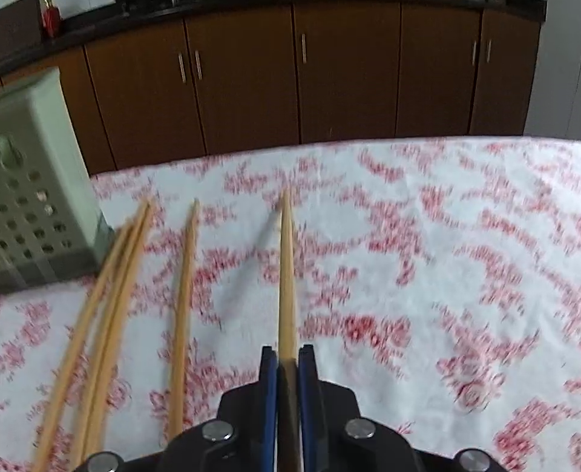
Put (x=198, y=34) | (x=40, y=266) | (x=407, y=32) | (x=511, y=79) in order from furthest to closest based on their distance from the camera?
(x=511, y=79), (x=407, y=32), (x=198, y=34), (x=40, y=266)

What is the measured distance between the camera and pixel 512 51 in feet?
4.131

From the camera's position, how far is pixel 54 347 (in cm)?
18.8

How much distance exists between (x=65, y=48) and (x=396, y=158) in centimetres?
124.0

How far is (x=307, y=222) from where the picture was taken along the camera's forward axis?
0.888 feet

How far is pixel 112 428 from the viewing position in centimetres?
15.0

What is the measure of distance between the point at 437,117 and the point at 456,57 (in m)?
0.277

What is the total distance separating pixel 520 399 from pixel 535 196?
8.66 inches

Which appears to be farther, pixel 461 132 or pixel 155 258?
pixel 461 132

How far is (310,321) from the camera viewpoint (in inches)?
7.88

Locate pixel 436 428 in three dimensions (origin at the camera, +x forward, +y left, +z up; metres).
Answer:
(0.145, -0.067, -0.087)

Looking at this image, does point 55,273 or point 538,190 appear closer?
point 55,273

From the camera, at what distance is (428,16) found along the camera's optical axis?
115.8cm

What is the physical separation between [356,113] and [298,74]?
0.283 meters

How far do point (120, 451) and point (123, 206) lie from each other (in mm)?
219

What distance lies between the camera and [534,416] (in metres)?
0.140

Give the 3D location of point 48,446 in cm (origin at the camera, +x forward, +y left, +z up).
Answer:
(13.6, 12.3, -10.3)

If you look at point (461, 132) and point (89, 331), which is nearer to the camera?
point (89, 331)

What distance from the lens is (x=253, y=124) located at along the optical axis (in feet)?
4.404

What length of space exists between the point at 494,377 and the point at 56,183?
10.66 inches

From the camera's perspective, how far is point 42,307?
21.4 cm

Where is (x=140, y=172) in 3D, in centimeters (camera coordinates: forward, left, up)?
(34.8, 15.0, 6.6)

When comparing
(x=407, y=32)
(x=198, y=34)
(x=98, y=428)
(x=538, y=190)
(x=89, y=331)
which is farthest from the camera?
(x=407, y=32)
